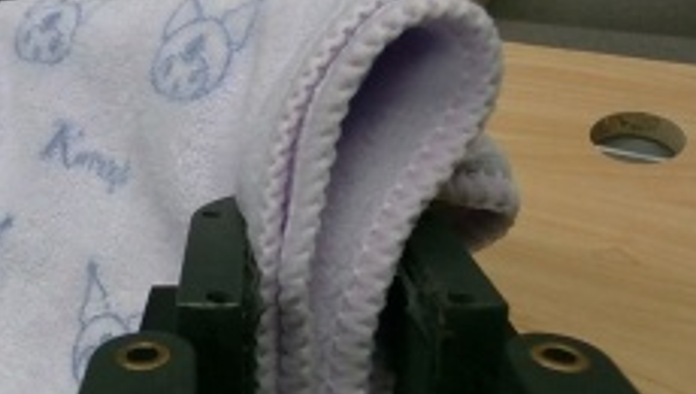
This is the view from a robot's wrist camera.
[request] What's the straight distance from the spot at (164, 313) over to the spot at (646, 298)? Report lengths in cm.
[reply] 29.6
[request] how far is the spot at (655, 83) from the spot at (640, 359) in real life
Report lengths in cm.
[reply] 21.5
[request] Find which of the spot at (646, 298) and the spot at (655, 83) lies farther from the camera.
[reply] spot at (655, 83)
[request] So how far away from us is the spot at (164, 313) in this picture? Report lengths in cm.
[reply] 8.1
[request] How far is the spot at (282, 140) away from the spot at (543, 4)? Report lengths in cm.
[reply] 169.0
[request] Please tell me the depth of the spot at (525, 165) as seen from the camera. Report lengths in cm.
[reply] 40.4
